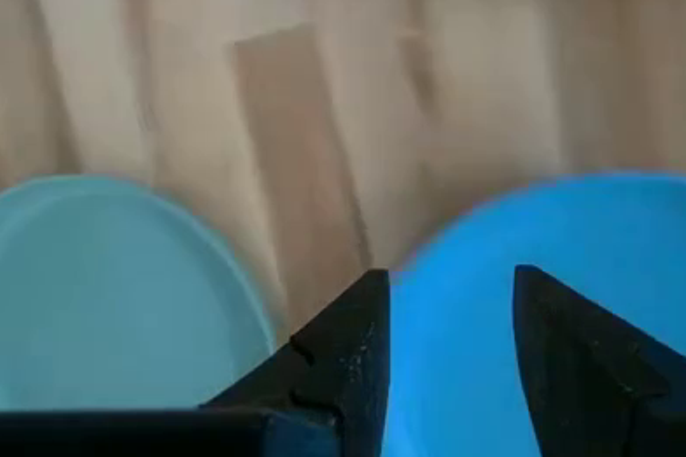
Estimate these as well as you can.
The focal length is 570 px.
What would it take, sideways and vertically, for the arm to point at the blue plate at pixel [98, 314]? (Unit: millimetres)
162 to the left and 99 down

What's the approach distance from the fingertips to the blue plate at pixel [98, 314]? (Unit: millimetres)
148

